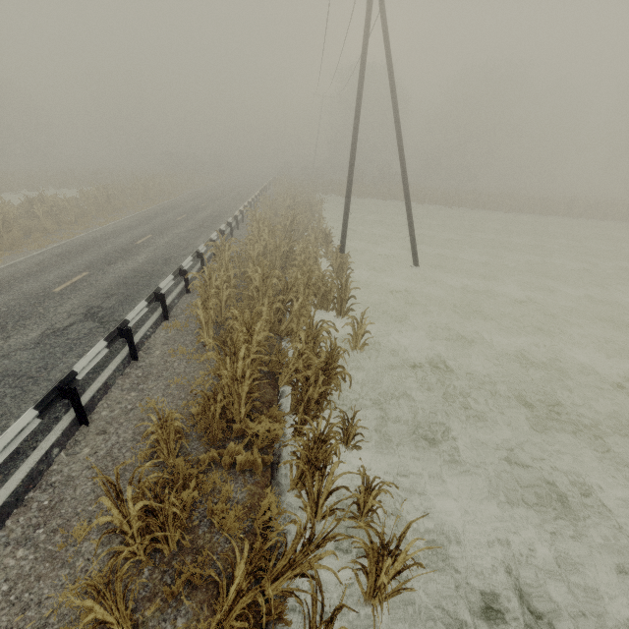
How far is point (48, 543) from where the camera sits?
4094mm

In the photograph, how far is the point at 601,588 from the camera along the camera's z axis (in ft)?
14.6

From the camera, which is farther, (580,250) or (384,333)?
(580,250)

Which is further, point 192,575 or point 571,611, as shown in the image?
point 571,611

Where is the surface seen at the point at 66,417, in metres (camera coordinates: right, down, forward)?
(-4.55, 1.88, 5.76)

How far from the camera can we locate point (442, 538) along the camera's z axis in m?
4.89

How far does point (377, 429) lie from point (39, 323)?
909 cm

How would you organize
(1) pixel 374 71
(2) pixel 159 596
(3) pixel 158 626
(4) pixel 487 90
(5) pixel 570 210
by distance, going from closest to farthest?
(3) pixel 158 626 < (2) pixel 159 596 < (5) pixel 570 210 < (4) pixel 487 90 < (1) pixel 374 71

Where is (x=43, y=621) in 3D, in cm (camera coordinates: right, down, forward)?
(-296, 336, 344)

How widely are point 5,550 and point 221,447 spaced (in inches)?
111

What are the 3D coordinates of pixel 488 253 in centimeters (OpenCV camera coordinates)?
(1126, -396, 2030)

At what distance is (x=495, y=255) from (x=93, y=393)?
21.6m

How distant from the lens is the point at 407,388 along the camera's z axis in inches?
316

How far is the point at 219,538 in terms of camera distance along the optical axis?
4266 mm

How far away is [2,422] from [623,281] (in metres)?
24.4

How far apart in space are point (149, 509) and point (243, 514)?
148 cm

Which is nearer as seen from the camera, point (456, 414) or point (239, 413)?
point (239, 413)

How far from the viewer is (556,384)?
28.1 feet

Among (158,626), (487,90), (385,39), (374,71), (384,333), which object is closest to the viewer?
(158,626)

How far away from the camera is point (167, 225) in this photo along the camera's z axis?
18938mm
